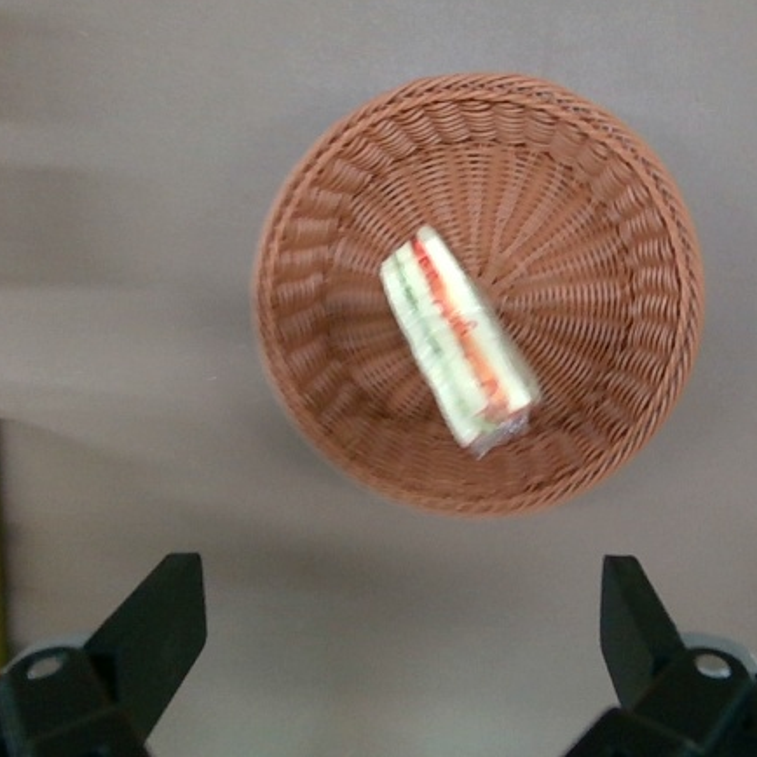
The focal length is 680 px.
For a grab at the centre of this view, which way would the grab be too far relative to the basket located at (611, 269), left or right?
Answer: left
If the robot shifts sideways to the camera's left, does it go away from or toward the basket located at (611, 269)?
Answer: away from
